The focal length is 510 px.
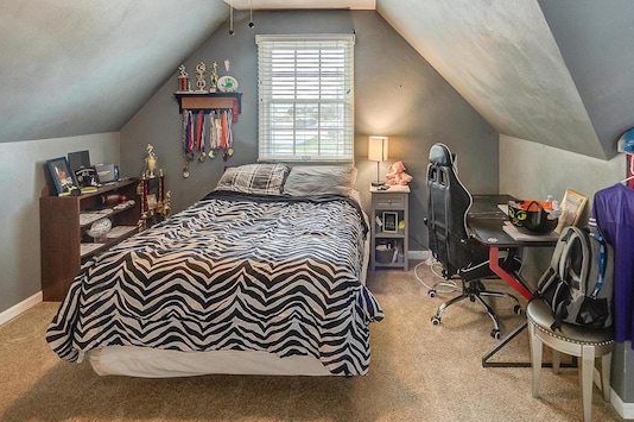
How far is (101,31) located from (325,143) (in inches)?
90.1

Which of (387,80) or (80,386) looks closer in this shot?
(80,386)

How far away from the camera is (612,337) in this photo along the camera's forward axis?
88.9 inches

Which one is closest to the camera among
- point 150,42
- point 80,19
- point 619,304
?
point 619,304

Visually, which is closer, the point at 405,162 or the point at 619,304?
the point at 619,304

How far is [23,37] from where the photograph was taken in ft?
9.45

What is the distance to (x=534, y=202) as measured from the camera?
3.01 metres

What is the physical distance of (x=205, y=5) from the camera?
14.2 ft

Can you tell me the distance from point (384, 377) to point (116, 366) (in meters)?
1.40

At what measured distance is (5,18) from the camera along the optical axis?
265 cm

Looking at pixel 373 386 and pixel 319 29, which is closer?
pixel 373 386

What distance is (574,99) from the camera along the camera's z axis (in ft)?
7.86

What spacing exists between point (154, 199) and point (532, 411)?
3.95 metres

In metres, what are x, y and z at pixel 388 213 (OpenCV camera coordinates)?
(0.68, 0.02, 4.75)

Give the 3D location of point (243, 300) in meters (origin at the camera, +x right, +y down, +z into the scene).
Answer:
(-0.36, 0.44, 2.50)

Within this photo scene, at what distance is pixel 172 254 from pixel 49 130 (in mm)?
2007

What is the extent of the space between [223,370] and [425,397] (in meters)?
1.03

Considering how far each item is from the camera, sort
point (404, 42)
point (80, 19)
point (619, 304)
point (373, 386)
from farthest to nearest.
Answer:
1. point (404, 42)
2. point (80, 19)
3. point (373, 386)
4. point (619, 304)

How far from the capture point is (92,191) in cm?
424

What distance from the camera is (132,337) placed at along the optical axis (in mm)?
2557

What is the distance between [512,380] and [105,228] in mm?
3354

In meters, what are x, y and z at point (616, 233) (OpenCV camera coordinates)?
(1.37, 0.10, 2.29)

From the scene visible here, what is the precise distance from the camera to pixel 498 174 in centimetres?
492
